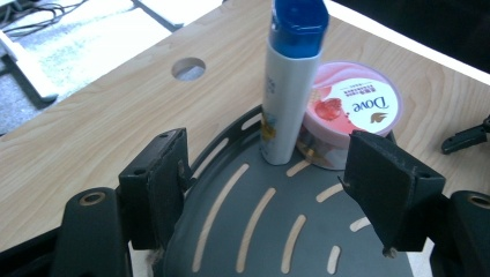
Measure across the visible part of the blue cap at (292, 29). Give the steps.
Physical size ≈ 3.3 cm
Edge pixels: (271, 29), (325, 29)
Apparent size = 325 - 271 = 54 px
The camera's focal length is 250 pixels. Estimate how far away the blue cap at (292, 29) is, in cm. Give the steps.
Distance from the camera = focal length × physical size / apparent size = 250 × 3.3 / 54 = 15.3 cm
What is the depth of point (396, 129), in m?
0.302
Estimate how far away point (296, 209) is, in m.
0.251
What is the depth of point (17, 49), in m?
1.247
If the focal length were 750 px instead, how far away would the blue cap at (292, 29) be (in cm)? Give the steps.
Distance from the camera = focal length × physical size / apparent size = 750 × 3.3 / 54 = 45.8 cm
